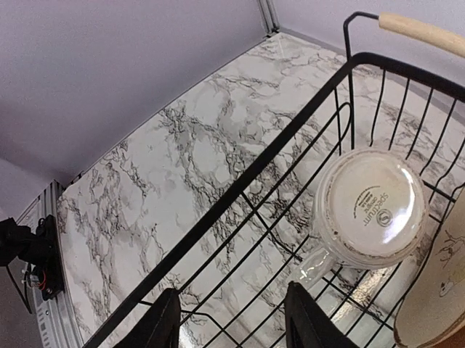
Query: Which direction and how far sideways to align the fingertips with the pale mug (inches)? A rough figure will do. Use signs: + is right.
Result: 4
